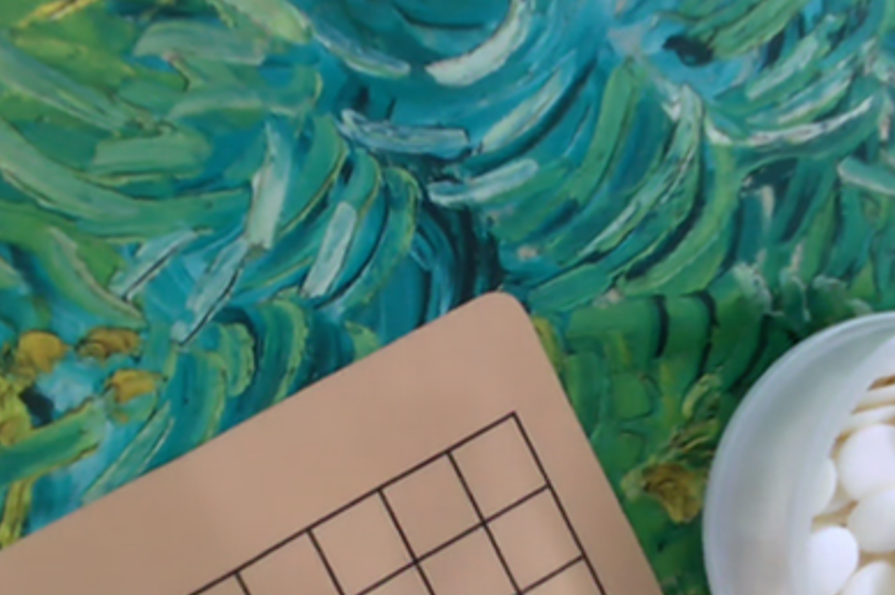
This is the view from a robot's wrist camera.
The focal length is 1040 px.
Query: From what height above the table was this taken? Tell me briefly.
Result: The camera is at 11.1 in.
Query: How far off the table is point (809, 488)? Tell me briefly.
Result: Its height is 2.0 in.
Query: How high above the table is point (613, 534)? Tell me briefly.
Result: It's 0.0 in up.
